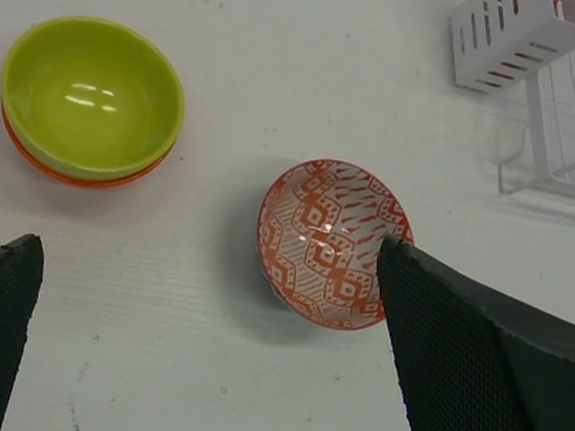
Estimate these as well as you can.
<question>What width must the gripper clear to close on the lime-green bowl @ (91, 92)? Tell me briefly.</question>
<answer>I'd estimate 11.0 centimeters.</answer>
<question>Camera distance of the lime-green bowl @ (91, 92)? Tell me briefly.</question>
<answer>The camera is 37.6 centimeters from the lime-green bowl @ (91, 92).</answer>
<question>dist the lime-green bowl @ (91, 92) to the orange-red patterned bowl @ (327, 213)? Tell me briefly.</question>
<answer>About 19.3 centimeters.</answer>
